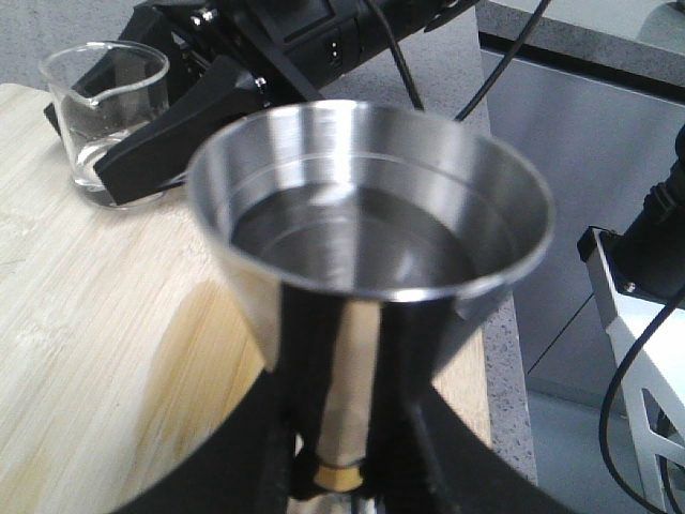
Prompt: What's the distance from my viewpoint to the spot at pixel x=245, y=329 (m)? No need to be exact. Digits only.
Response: 0.21

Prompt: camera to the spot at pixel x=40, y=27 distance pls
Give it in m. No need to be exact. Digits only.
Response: 0.39

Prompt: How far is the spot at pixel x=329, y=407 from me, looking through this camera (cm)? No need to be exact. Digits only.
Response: 7

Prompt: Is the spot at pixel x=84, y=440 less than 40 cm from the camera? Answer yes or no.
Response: yes

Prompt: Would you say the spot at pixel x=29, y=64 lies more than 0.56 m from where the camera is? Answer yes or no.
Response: no

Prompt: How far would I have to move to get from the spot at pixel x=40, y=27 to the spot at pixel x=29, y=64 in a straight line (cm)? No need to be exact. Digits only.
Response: 6

